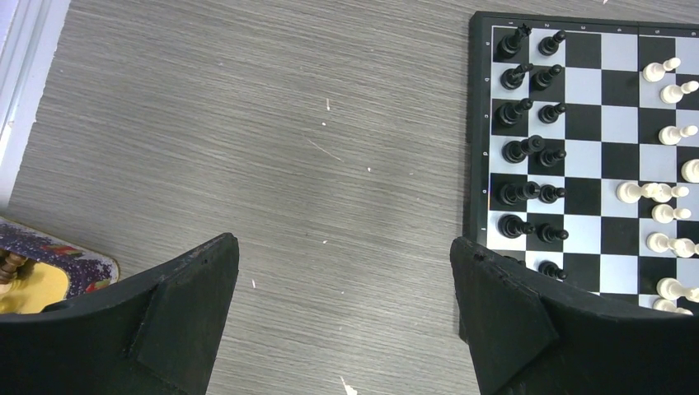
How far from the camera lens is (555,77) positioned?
299mm

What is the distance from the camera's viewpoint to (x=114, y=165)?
0.303 meters

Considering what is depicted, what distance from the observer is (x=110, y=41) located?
0.309 metres

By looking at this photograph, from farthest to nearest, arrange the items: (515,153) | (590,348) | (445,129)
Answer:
1. (445,129)
2. (515,153)
3. (590,348)

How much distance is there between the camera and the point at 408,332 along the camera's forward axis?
0.986 feet

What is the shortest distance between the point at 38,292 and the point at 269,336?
0.198 metres

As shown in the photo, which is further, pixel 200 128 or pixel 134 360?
pixel 200 128

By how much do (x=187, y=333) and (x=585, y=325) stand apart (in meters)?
0.099

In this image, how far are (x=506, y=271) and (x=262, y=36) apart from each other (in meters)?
0.295

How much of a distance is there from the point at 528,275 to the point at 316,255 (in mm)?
222

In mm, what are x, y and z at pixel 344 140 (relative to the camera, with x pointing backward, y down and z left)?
(-308, -52, 4)

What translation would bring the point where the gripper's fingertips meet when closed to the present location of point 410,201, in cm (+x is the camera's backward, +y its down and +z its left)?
(-15.7, -1.7, -5.5)

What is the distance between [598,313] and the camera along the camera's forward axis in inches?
2.52

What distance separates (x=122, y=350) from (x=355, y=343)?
0.813 feet

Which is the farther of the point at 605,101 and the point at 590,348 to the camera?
the point at 605,101

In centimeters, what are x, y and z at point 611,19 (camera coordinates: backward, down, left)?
(-32.0, -16.4, -23.8)

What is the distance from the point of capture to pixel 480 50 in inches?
11.84

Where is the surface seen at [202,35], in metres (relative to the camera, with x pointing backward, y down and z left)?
(-0.311, -0.145, 0.129)

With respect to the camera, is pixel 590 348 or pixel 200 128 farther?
pixel 200 128

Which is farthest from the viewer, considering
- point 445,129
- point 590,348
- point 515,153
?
point 445,129

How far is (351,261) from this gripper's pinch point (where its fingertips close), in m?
0.157

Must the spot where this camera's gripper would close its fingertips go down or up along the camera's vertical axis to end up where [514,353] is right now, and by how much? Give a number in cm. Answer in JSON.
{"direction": "down", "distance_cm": 2.2}

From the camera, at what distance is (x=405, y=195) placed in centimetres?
30.7

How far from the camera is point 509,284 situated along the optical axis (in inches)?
3.63

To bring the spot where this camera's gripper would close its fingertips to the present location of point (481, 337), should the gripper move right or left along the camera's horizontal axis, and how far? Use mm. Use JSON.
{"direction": "right", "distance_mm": 45}

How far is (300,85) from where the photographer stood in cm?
31.0

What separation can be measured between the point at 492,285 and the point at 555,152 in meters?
0.218
